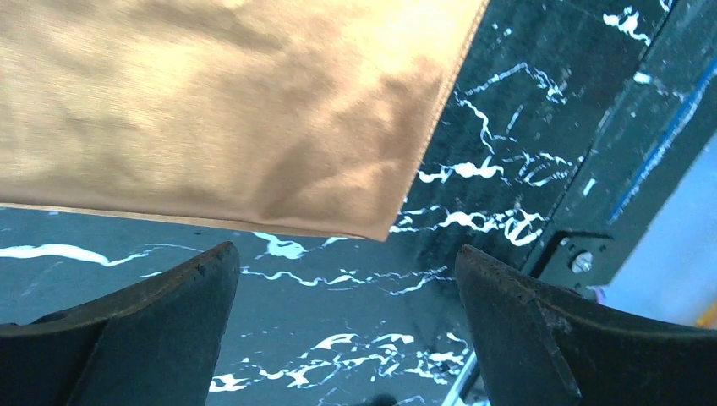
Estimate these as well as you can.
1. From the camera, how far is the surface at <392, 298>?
Around 24.5 cm.
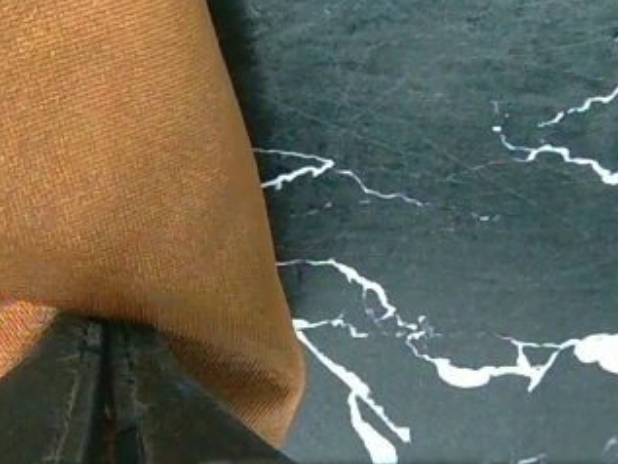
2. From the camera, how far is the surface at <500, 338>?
Around 16.0 cm.
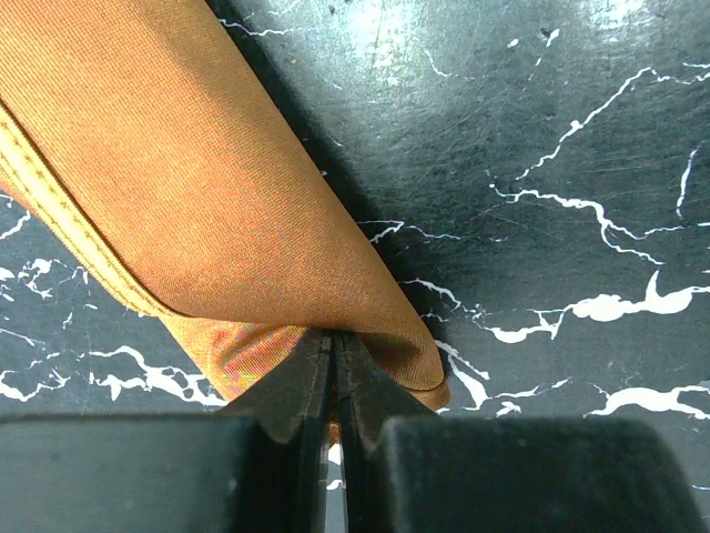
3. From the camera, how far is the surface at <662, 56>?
Around 10.8 cm.
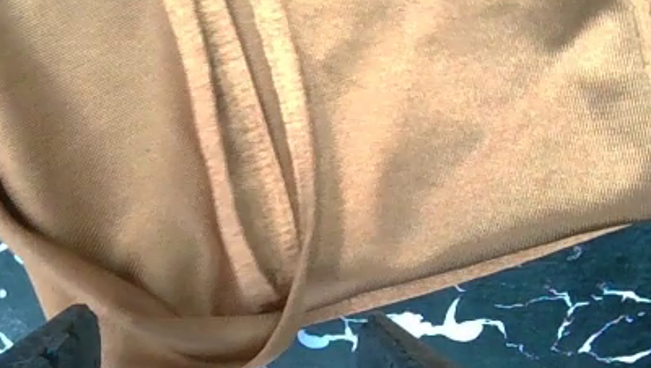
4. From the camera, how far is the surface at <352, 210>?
Around 18.3 cm.
